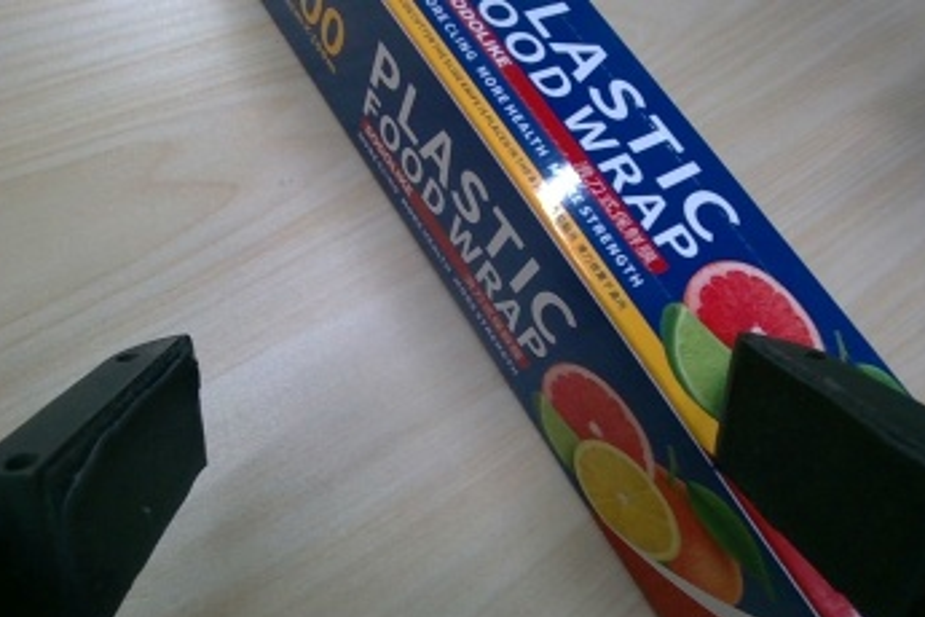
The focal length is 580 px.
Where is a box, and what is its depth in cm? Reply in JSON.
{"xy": [609, 253], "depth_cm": 11.8}
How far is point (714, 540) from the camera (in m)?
0.117
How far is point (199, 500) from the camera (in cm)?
13.5
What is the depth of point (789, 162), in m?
0.221
